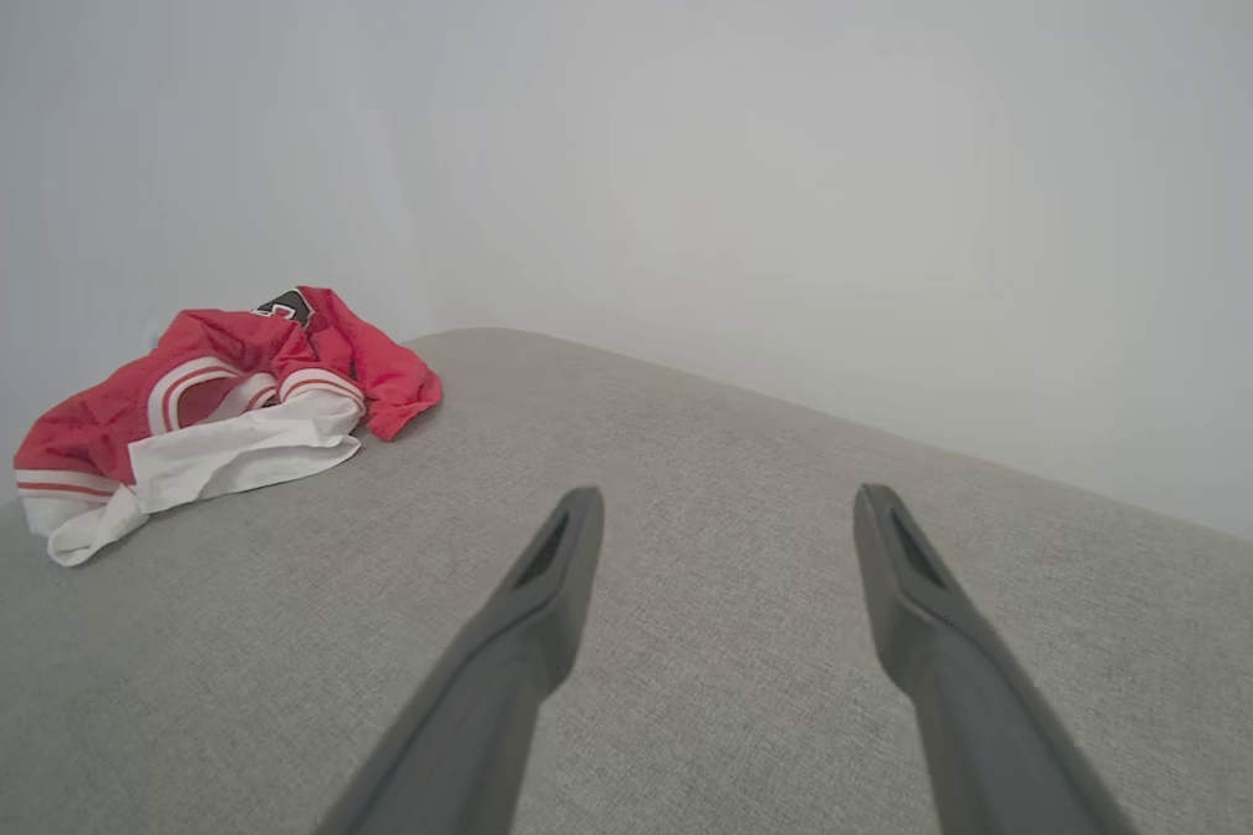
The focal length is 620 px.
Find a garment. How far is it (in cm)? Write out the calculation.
Position in the image: (207, 412)
Edge pixels: (180, 313), (248, 490)
Size in pixels = sqrt((248 - 180)^2 + (490 - 313)^2) = 190 px
Real size ≈ 12.5 cm
Distance from the camera = focal length * real size / size in pixels = 620 * 12.5 / 190 = 40.8 cm
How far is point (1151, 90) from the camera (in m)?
0.415
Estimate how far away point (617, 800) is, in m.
0.219
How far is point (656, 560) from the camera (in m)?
0.320
